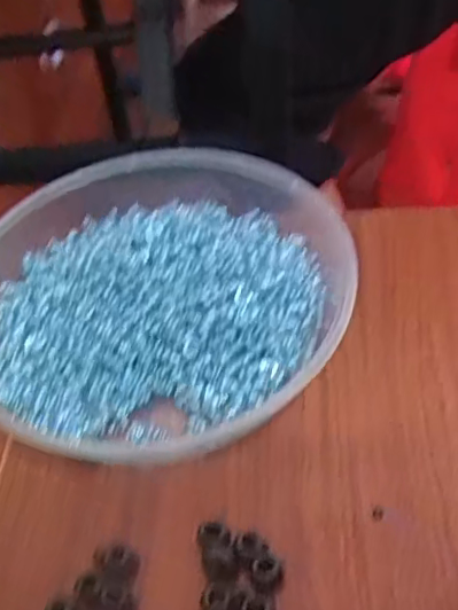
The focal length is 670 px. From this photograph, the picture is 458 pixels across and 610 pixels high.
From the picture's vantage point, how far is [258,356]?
1.172 feet

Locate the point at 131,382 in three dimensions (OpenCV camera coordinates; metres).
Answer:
(-0.053, 0.042, 0.360)

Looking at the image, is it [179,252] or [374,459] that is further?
[179,252]

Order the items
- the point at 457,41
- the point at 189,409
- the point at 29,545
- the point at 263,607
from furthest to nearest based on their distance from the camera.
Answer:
the point at 457,41 → the point at 189,409 → the point at 29,545 → the point at 263,607

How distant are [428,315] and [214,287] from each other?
12.6 centimetres

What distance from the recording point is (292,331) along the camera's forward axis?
0.368m

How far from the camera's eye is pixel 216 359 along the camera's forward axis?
358 mm

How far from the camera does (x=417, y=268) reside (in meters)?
0.417

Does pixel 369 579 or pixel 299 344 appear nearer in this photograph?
pixel 369 579

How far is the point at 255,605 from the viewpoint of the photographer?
0.276m

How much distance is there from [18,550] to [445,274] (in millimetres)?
287

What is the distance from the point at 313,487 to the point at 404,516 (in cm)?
4.3

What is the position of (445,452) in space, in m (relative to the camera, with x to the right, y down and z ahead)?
(0.107, 0.073, 0.336)

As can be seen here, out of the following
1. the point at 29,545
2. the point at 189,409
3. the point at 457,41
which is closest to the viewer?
the point at 29,545

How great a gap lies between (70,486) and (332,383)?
14.8 centimetres

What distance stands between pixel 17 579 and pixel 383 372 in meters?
0.217

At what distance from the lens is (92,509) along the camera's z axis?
1.062ft

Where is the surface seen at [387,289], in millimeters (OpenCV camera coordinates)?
(92, -8, 406)

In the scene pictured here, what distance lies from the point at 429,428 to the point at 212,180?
0.214 metres

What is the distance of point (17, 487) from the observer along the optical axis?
0.334 meters

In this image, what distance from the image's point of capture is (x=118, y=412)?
0.355 m

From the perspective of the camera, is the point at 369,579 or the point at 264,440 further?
the point at 264,440

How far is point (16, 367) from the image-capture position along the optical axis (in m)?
0.369
